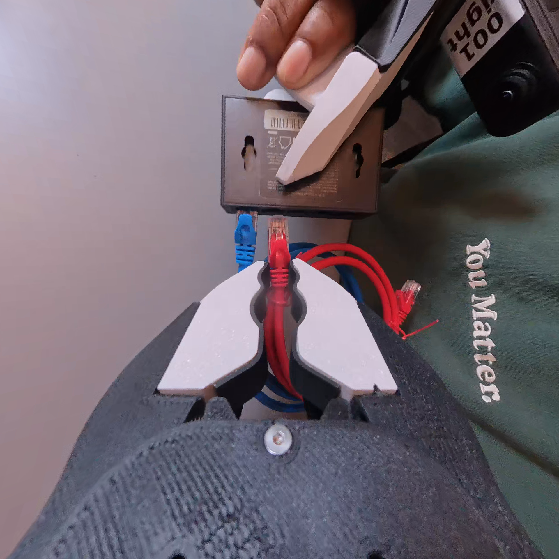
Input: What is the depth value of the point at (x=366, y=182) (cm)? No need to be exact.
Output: In this image, the depth of the point at (x=366, y=182) is roughly 12 centimeters.
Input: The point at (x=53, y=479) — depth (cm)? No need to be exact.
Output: The z-distance from the camera to the point at (x=53, y=479) is 14 centimeters.
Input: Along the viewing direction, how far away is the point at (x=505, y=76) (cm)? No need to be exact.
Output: From the viewpoint of this photo, the point at (x=505, y=76) is 13 centimeters away.
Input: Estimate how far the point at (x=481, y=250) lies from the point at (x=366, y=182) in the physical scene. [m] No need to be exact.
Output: In the real scene, the point at (x=366, y=182) and the point at (x=481, y=250) are separated by 0.15 meters, point to point.
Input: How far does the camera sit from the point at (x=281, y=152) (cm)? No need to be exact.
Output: In this image, the depth of the point at (x=281, y=152) is roughly 12 centimeters.
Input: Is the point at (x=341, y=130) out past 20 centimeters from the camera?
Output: no
